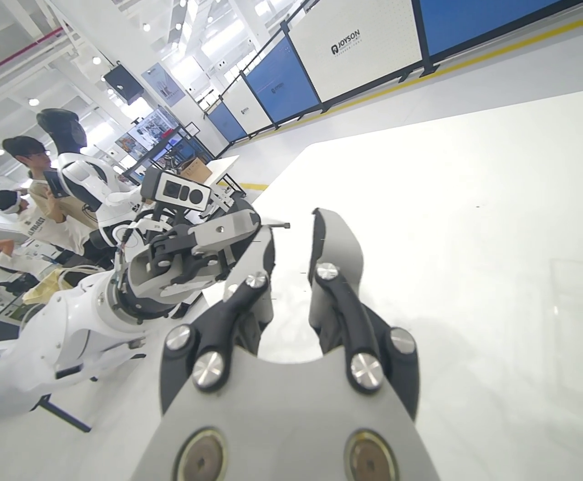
**Where along the depth axis is the point at (282, 328), counting from the camera? (in cm) No need to be exact. Say it as you would aloud.**
thirty centimetres

**How far into the scene is the point at (88, 439), counting from the camera? (in cm) No need to be exact. Say it as you would aloud.**
one hundred forty-two centimetres

**How far apart, point to point, are the point at (263, 16) and the point at (525, 112)? (in cm) No need to be exact. Say it as you would aloud.**
five hundred forty-three centimetres

**depth from camera for the point at (462, 355)
(in cm) No need to be exact. Say it as you would aloud.**
eighteen centimetres

**what's the real distance the point at (462, 355) to the point at (88, 439)
(in cm) No need to be exact. Say it as you would aloud.**
two hundred forty-seven centimetres

**Distance of the point at (499, 39) from camera < 300 centimetres?**
yep

**Estimate the camera's range to the point at (525, 112). (in cm) No need to be exact. Say it as you would aloud.**
thirty-one centimetres

